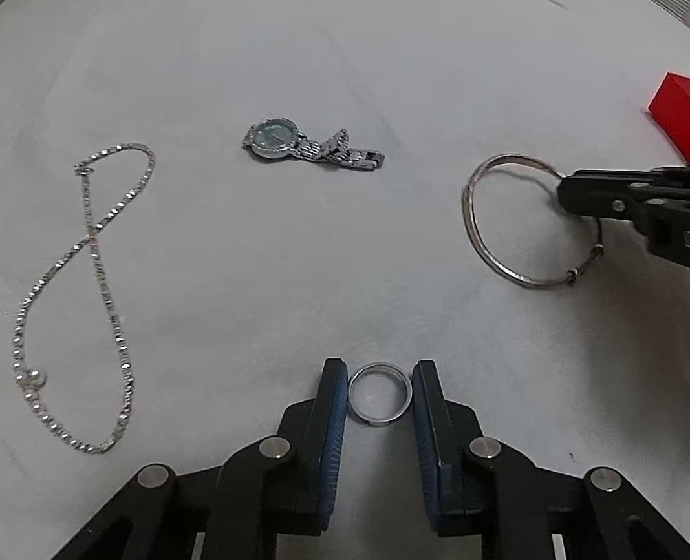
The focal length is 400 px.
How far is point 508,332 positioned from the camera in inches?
5.48

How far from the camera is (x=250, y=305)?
0.144m

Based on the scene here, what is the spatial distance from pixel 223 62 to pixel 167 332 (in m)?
0.193

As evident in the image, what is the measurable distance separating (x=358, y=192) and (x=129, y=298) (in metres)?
0.108

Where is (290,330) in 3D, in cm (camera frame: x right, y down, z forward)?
(-1.9, 1.8, 13.9)

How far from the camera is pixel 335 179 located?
0.176 metres

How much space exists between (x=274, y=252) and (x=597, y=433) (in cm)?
14.3

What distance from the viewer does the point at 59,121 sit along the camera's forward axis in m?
0.208

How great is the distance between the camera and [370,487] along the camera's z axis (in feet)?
0.367

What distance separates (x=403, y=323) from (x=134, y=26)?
0.368m

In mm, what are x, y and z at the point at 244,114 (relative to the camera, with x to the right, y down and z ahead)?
(-57, -90, 201)

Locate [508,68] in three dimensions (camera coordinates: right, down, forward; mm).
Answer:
(115, -152, 239)

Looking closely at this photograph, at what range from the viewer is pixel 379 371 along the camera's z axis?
13.2 centimetres

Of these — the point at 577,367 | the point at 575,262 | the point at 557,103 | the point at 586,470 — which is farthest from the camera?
the point at 557,103

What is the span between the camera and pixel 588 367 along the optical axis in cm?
13.1

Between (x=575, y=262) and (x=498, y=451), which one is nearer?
(x=498, y=451)

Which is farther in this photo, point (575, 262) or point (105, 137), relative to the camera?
point (105, 137)

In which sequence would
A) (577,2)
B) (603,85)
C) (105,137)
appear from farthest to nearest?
(577,2), (603,85), (105,137)

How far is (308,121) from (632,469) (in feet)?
0.726

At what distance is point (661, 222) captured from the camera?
0.339ft

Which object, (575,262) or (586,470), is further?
(575,262)

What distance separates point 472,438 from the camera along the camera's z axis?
0.270 feet

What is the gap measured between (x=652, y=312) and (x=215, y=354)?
0.611 ft
